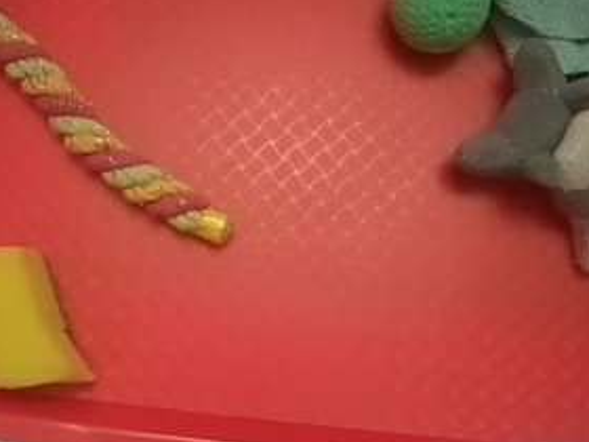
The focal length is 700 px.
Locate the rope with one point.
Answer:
(43, 76)

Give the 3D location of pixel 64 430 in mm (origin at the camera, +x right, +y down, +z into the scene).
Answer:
(-89, 81, 258)

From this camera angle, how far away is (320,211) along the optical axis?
0.952 ft

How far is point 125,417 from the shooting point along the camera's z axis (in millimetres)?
266

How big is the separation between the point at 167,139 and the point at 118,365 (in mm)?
95

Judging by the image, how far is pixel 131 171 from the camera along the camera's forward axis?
0.270m

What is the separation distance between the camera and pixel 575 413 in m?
0.286

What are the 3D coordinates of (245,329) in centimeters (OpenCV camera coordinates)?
(-2.0, 4.4, 28.0)

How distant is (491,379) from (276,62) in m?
0.159

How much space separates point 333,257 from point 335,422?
0.066m

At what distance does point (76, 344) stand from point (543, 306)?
192 mm

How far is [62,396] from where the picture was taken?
0.269 metres

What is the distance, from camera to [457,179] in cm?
29.7

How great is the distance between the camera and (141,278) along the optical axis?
11.00 inches

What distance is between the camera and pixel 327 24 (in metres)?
0.303
